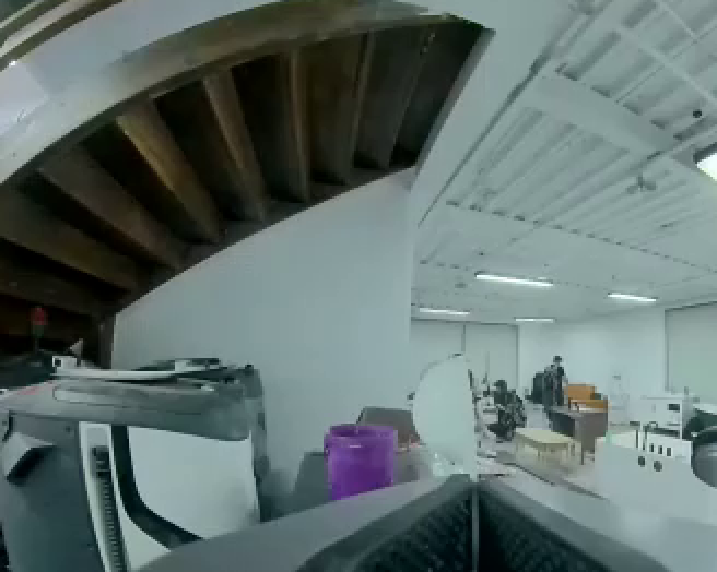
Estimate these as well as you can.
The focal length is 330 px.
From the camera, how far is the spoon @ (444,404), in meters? 0.12 metres
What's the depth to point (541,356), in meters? 5.30 metres
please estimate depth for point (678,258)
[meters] 2.75 metres
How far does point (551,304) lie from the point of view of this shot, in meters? 4.97 metres
